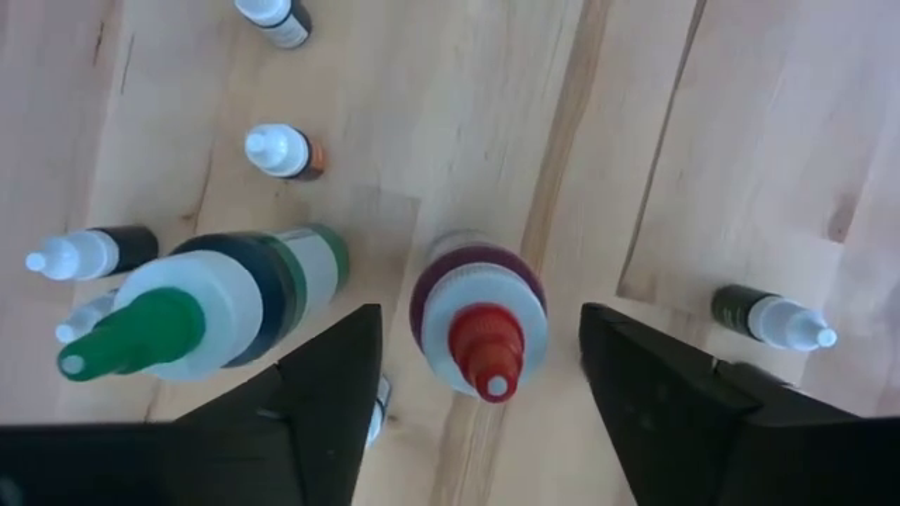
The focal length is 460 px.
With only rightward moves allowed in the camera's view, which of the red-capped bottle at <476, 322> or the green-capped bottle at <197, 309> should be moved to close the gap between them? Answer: The green-capped bottle
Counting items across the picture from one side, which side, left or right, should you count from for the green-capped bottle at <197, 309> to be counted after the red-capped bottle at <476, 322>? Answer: Right
